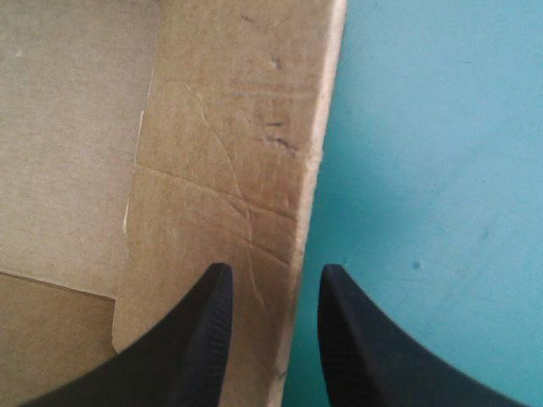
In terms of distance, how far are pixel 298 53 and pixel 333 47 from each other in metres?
0.01

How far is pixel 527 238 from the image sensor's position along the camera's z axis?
0.22 m

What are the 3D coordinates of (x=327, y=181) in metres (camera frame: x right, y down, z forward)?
(0.031, -0.002, 0.230)

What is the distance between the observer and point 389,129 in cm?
22.3

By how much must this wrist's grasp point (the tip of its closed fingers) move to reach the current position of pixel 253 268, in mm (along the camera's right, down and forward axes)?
(-7, -6, 7)

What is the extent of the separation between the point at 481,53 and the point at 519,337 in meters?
0.15

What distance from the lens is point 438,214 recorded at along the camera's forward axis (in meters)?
0.22

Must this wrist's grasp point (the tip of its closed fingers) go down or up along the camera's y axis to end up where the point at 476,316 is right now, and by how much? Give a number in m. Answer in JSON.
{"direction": "down", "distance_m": 0.038}

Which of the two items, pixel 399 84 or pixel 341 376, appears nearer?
pixel 341 376

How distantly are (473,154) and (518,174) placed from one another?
2.4 centimetres

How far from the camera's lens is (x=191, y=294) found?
9.7 cm

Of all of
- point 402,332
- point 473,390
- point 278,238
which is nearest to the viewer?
point 473,390

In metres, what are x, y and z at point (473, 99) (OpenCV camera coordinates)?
(0.103, -0.043, 0.215)

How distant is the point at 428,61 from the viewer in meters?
0.22

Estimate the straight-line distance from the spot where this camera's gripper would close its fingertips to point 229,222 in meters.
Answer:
0.03

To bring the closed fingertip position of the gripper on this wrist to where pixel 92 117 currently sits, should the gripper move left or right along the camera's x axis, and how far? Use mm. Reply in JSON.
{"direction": "left", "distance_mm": 102}

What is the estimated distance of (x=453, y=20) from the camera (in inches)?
8.43

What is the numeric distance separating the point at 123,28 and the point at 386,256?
19.0 centimetres

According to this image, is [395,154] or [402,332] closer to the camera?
[402,332]

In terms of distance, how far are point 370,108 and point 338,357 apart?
15.6cm

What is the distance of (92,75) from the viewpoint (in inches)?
9.30

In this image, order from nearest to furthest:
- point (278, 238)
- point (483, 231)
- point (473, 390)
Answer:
point (473, 390), point (278, 238), point (483, 231)

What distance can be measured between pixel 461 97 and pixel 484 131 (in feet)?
0.07

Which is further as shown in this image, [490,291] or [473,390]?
[490,291]

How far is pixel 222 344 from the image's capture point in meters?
0.10

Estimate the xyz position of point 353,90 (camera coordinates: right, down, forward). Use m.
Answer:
(0.044, -0.050, 0.224)

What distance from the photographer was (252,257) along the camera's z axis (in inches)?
5.10
